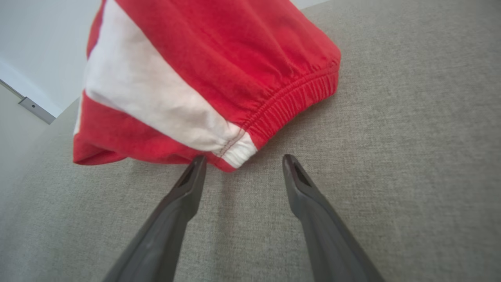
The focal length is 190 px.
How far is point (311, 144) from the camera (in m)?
0.12
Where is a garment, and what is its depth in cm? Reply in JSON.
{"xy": [208, 69], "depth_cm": 8.7}
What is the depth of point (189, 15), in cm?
8.7
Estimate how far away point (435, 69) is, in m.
0.12
